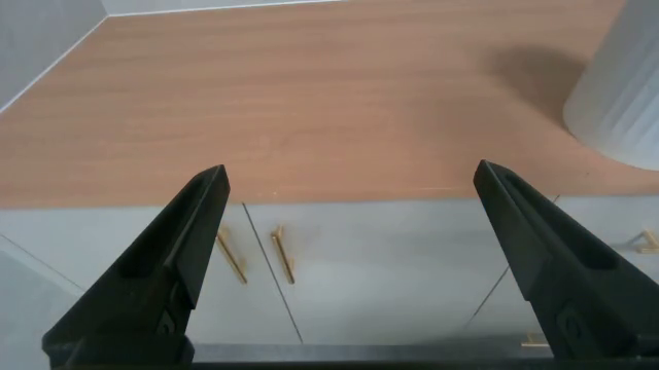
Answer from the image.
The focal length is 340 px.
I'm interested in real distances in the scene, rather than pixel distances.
distance between the spot at (638, 36) and the spot at (247, 330) = 0.976 m
camera depth of the spot at (11, 275) = 0.583 m
straight-line distance the spot at (363, 311) to the spot at (11, 275) = 0.686 m
